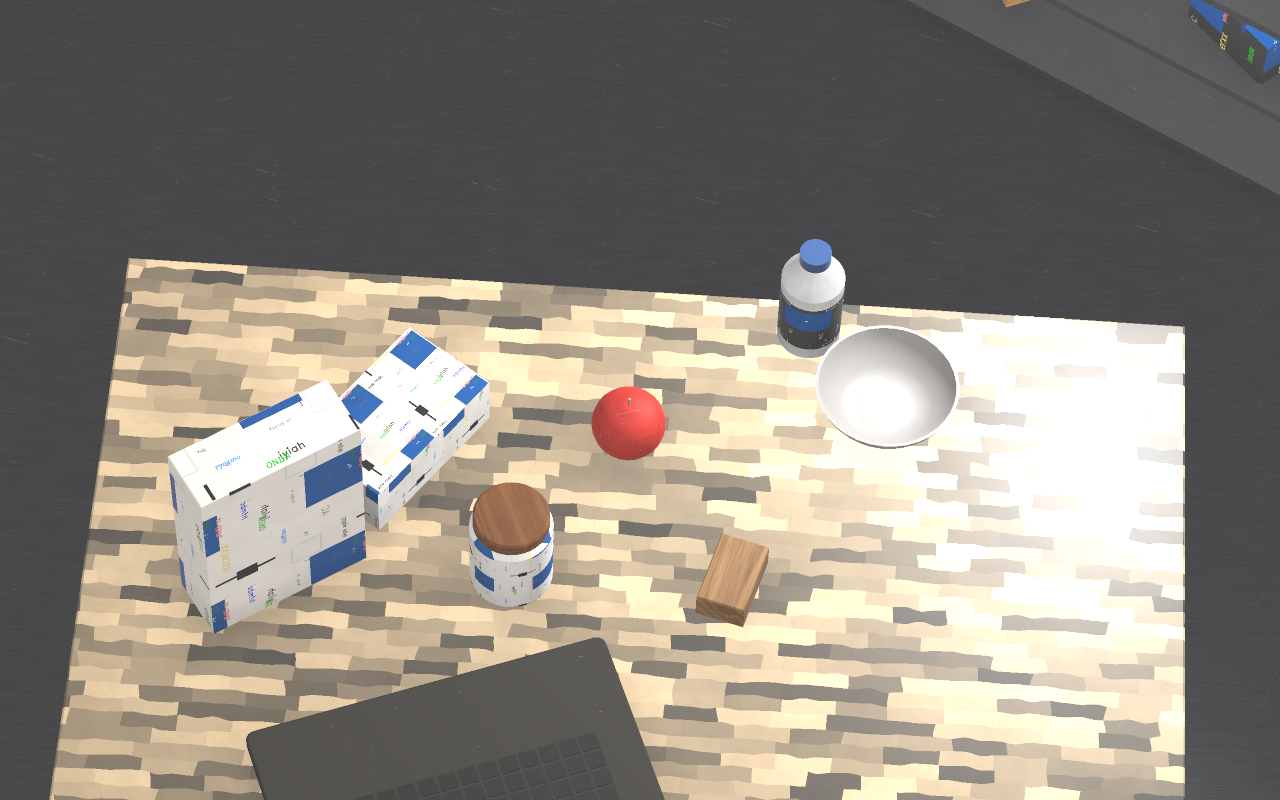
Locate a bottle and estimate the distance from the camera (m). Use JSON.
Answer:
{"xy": [811, 301], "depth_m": 4.432}

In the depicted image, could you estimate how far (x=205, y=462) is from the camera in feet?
13.681

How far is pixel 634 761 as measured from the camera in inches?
167.57

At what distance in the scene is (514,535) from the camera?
4.272 m

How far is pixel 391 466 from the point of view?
14.302ft

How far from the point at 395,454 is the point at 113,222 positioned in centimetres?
104.6

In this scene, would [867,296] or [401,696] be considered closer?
[401,696]

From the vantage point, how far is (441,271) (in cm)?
528.9

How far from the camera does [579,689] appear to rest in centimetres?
429.5

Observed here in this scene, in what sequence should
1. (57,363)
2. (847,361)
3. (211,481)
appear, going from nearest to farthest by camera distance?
(211,481) < (847,361) < (57,363)

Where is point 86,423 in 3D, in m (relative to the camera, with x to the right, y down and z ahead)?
(-0.604, 0.026, 5.168)

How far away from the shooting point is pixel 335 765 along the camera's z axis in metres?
4.247

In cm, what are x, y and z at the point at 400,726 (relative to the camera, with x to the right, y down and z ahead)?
(-21.6, 29.5, 427.0)

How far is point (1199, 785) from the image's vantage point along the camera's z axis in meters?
4.958

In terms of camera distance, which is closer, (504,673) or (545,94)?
(504,673)

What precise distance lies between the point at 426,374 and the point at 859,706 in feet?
1.681

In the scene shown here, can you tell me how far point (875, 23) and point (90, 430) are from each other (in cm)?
104.5

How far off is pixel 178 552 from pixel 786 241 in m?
1.211
